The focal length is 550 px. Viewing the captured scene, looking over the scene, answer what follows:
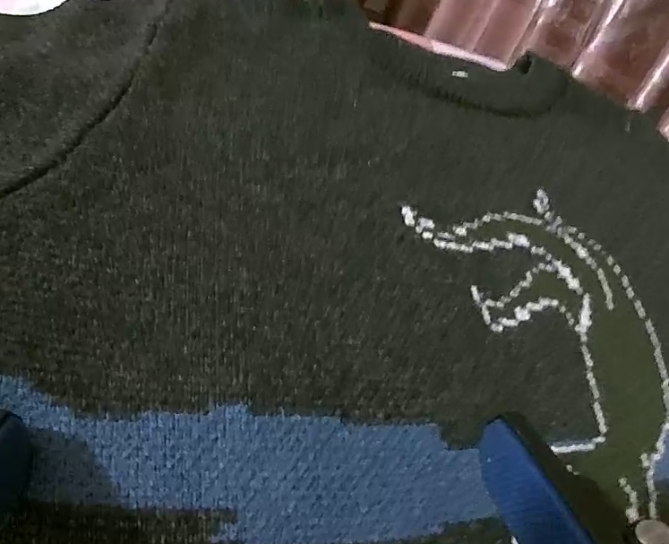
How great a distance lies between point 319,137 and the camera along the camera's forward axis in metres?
0.19

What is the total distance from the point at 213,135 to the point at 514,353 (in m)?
0.12

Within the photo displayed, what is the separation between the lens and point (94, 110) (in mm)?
164

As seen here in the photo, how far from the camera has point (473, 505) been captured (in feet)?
0.41

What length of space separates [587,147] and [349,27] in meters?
0.13

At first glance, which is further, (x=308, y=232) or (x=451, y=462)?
(x=308, y=232)

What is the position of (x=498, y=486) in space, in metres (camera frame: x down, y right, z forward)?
(0.046, 0.036, 0.109)

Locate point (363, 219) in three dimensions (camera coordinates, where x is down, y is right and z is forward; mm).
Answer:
(-17, 9, 174)

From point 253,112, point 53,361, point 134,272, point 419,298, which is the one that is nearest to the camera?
point 53,361

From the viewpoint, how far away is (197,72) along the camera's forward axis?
193 mm

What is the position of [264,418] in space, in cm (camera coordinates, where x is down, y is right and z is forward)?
(3.4, -1.6, 12.4)

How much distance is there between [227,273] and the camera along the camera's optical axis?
5.71 inches

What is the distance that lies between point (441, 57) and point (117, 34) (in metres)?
0.15

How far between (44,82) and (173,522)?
0.15 meters

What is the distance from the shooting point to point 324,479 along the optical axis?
0.391 feet

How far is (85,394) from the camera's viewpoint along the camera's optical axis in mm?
112

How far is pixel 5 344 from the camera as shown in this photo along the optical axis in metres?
0.11

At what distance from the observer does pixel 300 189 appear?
17.3cm

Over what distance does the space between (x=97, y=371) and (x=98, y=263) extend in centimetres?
3.1

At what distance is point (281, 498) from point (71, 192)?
0.10 m

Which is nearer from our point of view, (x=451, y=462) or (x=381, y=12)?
(x=451, y=462)

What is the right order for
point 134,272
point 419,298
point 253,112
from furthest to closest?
point 253,112
point 419,298
point 134,272

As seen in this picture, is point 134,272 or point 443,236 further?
point 443,236
